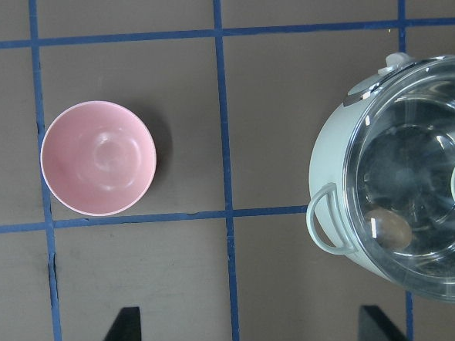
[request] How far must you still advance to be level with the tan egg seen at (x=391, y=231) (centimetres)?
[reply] About 24.9 cm.
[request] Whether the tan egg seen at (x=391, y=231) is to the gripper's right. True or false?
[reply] true
